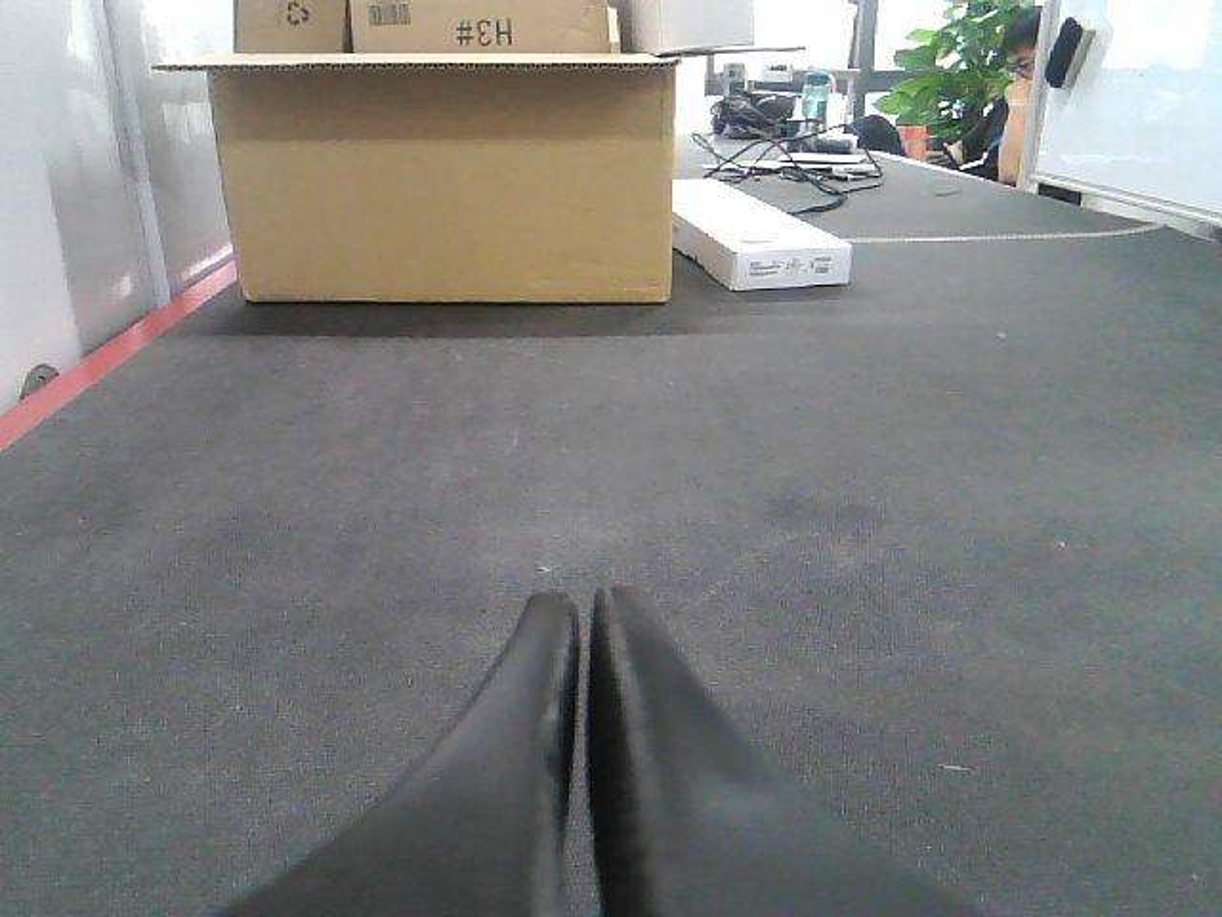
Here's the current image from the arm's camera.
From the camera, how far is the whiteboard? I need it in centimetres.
Approximately 147.5 cm
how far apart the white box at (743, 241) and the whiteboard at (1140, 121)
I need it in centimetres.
Approximately 82.6 cm
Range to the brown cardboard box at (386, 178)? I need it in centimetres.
Approximately 94.4 cm
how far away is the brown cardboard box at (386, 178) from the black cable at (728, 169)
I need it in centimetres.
Approximately 132.4 cm
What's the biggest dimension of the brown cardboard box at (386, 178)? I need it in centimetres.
Approximately 44.5 cm
